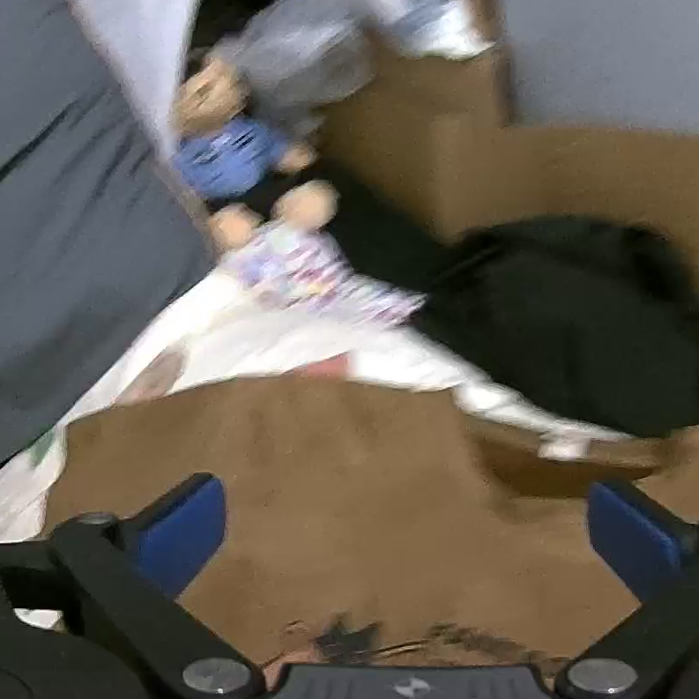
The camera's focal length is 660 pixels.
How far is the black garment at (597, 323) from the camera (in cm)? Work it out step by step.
Physical size ≈ 17.5 cm
Opposite edges: (550, 411), (649, 231)
Apparent size = √((649 − 550)² + (411 − 231)²) = 205 px
Distance = focal length × physical size ÷ apparent size = 660 × 17.5 ÷ 205 = 56.3 cm
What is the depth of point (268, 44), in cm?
66.1
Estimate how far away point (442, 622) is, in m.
0.377
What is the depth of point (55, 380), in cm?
58.2
